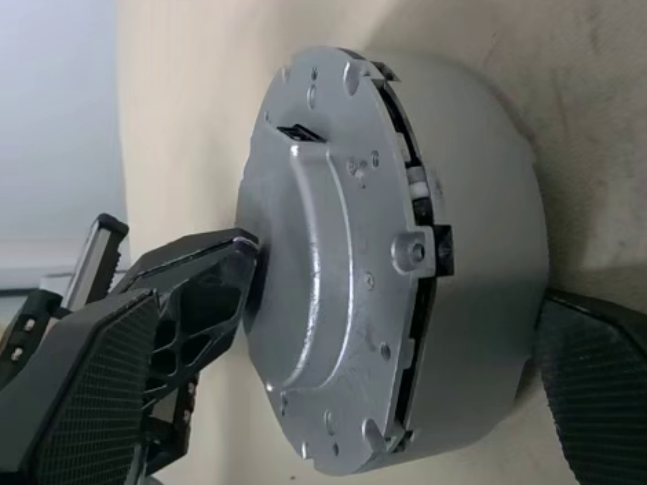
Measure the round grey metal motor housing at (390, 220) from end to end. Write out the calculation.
Physical span ≈ 6.8 cm
Edge pixels: (379, 61), (408, 460)
Span in the image = √((408 − 379)² + (460 − 61)²) = 400 px
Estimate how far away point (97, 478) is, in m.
0.071
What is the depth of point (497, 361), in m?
0.089
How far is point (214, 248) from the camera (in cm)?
13.6
